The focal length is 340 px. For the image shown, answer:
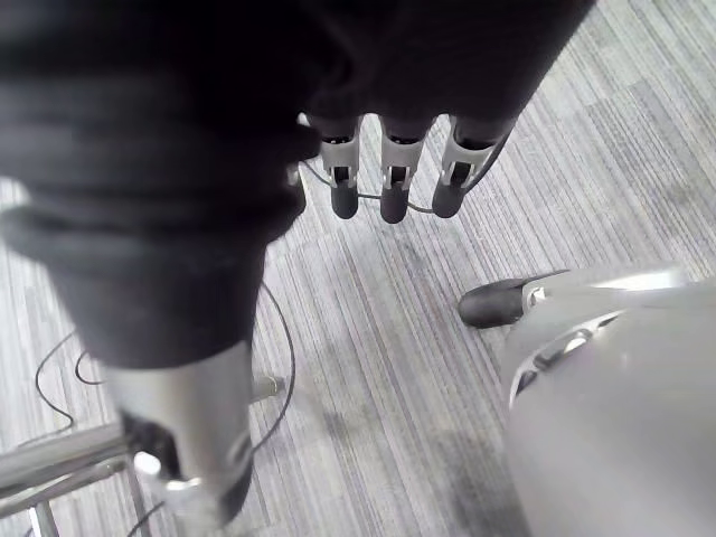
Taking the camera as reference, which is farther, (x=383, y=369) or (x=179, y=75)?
(x=383, y=369)

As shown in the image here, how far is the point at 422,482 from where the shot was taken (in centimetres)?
55.5

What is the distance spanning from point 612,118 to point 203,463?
29.35 inches

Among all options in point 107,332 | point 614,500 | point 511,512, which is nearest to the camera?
point 107,332

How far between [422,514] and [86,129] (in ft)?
2.154

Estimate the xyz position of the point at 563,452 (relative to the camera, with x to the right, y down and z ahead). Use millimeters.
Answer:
(100, 80, 158)

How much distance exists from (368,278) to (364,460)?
320 millimetres

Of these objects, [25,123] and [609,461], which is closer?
[25,123]

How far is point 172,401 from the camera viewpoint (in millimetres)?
83

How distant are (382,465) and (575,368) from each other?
1.607 ft

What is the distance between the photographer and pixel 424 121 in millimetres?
87

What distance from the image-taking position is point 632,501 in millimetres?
125

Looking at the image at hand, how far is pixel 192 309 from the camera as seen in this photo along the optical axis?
6.9 cm

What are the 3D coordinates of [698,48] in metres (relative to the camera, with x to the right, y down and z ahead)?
(0.578, -0.384, 0.537)

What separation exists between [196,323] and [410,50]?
6.8cm

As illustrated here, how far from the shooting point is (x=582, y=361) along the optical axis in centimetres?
17.1

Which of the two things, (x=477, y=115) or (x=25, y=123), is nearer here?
(x=25, y=123)

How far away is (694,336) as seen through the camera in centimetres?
13.9

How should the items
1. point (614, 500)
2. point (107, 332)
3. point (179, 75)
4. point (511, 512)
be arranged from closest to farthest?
point (179, 75), point (107, 332), point (614, 500), point (511, 512)

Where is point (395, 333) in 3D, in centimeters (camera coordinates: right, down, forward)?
(8.3, 9.6, 60.8)

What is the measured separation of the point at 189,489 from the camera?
0.390 ft

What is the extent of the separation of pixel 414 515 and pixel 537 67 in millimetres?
644

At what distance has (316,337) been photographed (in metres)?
0.648
